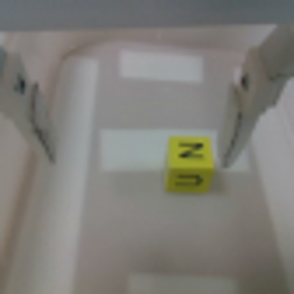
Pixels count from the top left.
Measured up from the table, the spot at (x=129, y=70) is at 0cm.
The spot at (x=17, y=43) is 8cm above the table.
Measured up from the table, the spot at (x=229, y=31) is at 2cm.
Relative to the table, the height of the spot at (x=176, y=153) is 4cm.
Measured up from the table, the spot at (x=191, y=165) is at 4cm.
